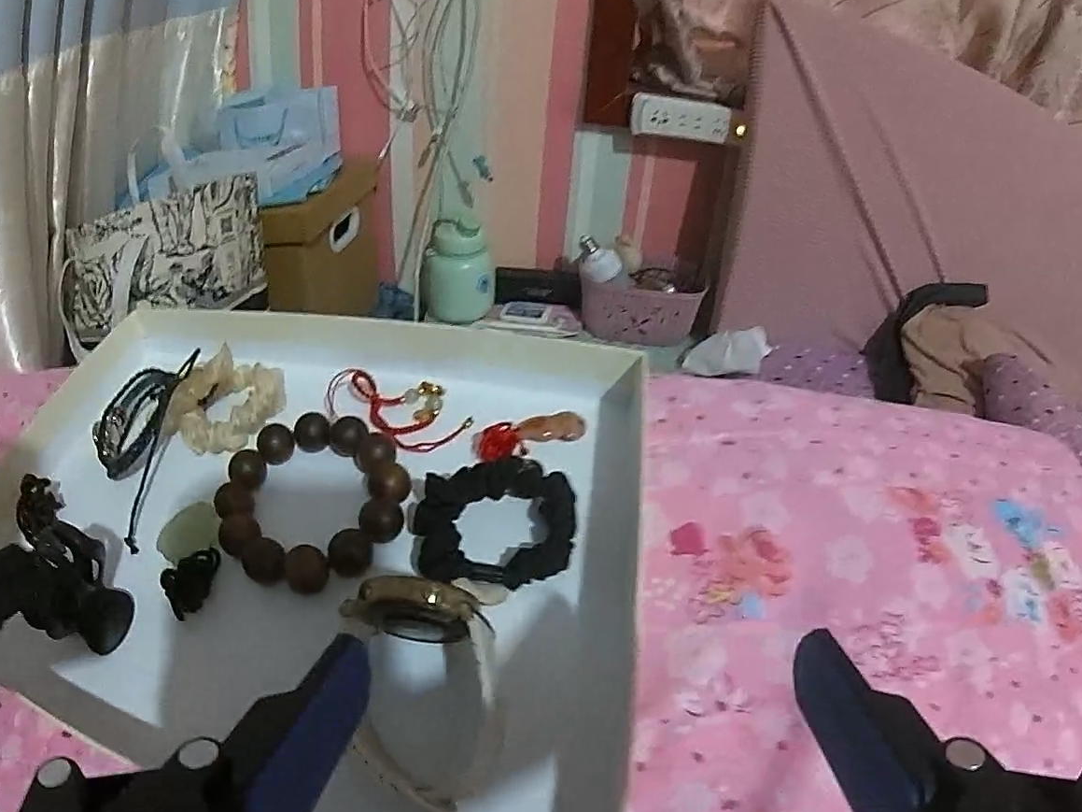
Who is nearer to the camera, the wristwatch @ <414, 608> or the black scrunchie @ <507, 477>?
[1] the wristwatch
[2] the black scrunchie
1
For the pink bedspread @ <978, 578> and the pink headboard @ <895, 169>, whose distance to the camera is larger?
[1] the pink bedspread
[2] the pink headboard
2
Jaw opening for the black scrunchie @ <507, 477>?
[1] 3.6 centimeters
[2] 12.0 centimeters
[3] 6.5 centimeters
3
